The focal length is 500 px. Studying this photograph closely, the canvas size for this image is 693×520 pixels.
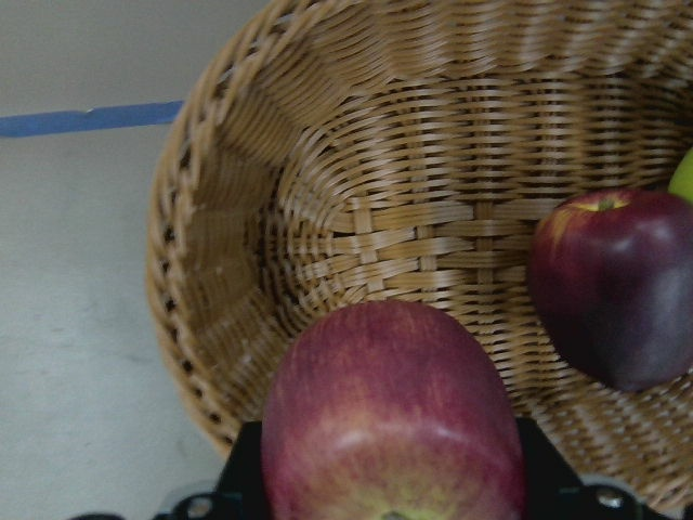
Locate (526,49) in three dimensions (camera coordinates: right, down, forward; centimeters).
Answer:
(8.4, -10.0, 23.7)

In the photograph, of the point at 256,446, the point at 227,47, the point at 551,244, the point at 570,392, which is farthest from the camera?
the point at 570,392

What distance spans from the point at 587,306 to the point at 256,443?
153 mm

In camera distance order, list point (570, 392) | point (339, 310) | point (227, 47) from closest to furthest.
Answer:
point (339, 310) < point (227, 47) < point (570, 392)

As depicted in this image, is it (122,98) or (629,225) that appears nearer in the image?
(629,225)

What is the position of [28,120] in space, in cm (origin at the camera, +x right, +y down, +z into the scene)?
(-15.3, -6.7, 24.0)

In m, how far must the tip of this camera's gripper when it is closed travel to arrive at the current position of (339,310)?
0.044

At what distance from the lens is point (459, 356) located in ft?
0.464

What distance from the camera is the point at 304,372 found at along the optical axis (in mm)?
139

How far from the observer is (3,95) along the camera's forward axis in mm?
236

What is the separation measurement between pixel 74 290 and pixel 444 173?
19.9 centimetres

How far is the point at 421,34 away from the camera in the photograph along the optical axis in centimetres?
21.8

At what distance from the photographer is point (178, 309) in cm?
19.8

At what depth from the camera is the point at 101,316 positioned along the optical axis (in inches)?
10.36

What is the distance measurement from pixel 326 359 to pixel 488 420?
0.148 ft

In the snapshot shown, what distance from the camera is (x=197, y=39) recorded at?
9.42 inches

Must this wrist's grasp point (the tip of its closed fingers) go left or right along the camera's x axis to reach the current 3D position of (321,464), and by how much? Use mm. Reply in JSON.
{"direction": "left", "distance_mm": 18}

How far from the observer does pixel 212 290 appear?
220 mm

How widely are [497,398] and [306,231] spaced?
0.468 feet

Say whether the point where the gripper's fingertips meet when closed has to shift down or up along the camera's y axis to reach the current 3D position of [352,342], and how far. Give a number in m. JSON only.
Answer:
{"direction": "up", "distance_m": 0.035}

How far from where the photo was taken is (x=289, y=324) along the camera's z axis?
0.873ft

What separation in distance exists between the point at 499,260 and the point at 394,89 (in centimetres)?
10.3

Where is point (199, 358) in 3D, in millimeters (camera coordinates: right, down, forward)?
(-60, 39, 202)

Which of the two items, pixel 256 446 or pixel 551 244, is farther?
pixel 551 244

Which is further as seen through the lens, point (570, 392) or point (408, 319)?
point (570, 392)

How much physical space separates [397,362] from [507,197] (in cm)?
15.5

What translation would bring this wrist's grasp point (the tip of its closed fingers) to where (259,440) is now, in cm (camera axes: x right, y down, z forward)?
(-3.7, -0.8, -2.0)
